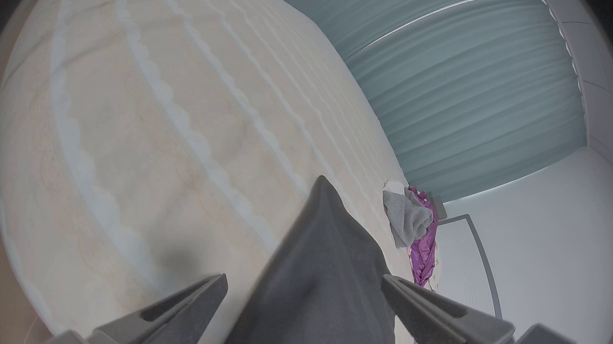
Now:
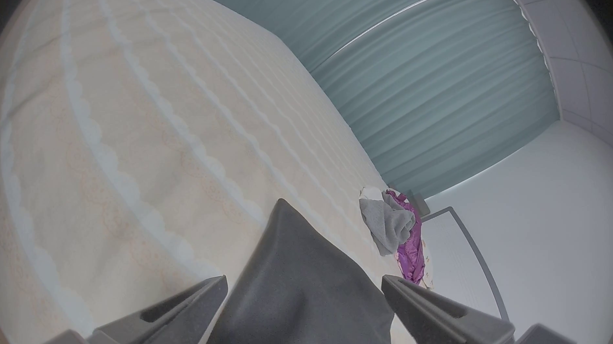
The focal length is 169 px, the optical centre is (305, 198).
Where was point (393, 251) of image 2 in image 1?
[408, 245]
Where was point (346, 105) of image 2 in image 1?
[376, 98]
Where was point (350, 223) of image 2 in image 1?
[373, 210]
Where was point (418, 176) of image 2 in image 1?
[440, 179]
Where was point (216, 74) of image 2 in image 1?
[267, 56]
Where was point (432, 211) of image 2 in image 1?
[448, 216]
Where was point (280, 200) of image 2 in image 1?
[321, 176]
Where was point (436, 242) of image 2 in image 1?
[448, 247]
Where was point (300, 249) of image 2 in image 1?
[335, 222]
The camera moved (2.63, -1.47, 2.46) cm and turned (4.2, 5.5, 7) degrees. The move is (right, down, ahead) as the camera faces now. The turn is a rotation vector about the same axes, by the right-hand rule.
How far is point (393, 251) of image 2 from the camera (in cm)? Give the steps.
In image 1: (408, 245)
Lens distortion: too large to triangulate
Depth ≈ 40.2 cm
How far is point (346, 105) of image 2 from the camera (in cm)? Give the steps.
In image 1: (376, 98)
Lens distortion: too large to triangulate
Depth ≈ 136.3 cm
